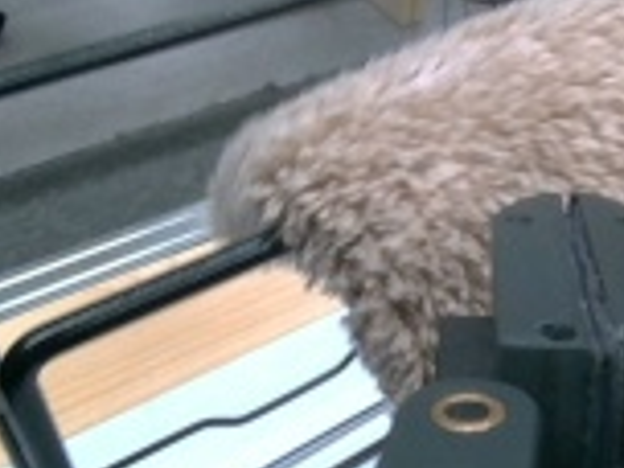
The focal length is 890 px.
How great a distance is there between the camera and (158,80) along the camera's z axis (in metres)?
1.656

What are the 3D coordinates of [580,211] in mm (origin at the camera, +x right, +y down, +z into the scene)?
(33, -3, 106)

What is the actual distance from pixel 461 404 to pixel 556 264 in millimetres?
26

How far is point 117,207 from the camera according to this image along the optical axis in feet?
4.659

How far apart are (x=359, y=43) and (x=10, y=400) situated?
170.6 centimetres

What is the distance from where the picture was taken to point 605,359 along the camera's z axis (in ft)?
0.257

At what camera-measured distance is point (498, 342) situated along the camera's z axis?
0.080 m

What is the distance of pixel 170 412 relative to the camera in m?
0.416

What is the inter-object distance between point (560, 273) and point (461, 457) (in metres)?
0.031

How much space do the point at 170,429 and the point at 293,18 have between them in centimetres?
149.8

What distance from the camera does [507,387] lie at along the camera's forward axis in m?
0.073

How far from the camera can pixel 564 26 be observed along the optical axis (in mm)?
151

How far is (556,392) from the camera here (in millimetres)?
79

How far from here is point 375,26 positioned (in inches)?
71.16

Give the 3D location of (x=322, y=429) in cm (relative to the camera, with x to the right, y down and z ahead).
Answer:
(0.6, 8.7, 40.8)

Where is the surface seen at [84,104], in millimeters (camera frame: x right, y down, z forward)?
(-375, -221, 1599)
